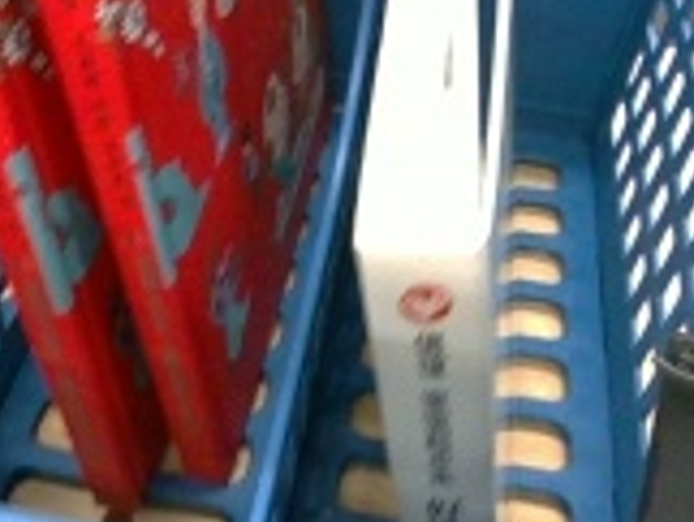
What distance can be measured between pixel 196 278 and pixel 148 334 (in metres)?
0.016

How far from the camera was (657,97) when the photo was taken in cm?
28.9

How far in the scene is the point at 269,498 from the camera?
0.138m

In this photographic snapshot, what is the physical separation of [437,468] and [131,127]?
3.03 inches

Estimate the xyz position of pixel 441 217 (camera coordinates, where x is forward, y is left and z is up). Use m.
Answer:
(0.120, -0.011, 0.005)

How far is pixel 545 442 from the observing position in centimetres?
26.2

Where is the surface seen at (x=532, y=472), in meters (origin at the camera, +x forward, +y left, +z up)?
(0.250, -0.047, -0.055)

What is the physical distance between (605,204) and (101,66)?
0.676 feet

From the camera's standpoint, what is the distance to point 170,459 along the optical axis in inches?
9.41

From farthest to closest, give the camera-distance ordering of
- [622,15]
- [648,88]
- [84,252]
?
1. [622,15]
2. [648,88]
3. [84,252]

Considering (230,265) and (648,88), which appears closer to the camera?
(230,265)

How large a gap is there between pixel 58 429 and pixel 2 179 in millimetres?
108

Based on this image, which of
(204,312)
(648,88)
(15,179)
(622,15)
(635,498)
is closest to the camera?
(15,179)

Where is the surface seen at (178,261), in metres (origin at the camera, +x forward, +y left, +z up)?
(0.189, 0.035, 0.000)

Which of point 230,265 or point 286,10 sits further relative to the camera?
point 286,10

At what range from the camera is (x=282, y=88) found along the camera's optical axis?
26.9cm

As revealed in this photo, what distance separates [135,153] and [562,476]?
14.8 centimetres

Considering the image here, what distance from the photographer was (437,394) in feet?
0.444

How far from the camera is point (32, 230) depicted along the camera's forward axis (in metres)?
0.162

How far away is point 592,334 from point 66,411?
16.1 centimetres

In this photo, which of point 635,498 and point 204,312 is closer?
point 204,312

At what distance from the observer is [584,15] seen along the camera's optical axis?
1.084 feet

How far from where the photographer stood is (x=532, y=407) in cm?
26.6
